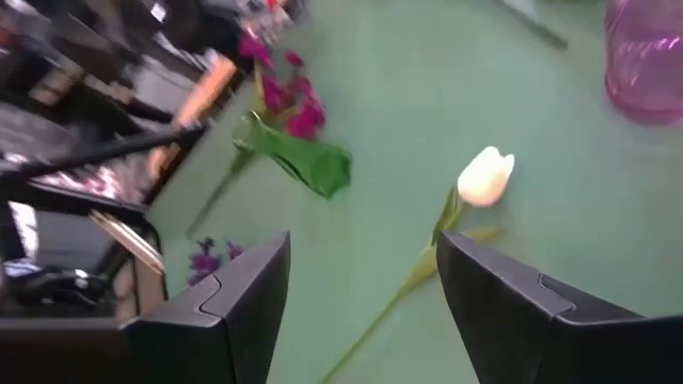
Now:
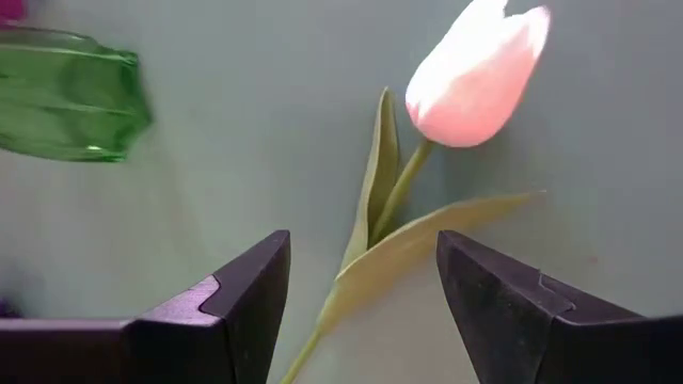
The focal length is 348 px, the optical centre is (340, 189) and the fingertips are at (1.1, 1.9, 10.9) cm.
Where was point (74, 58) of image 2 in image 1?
[328, 152]
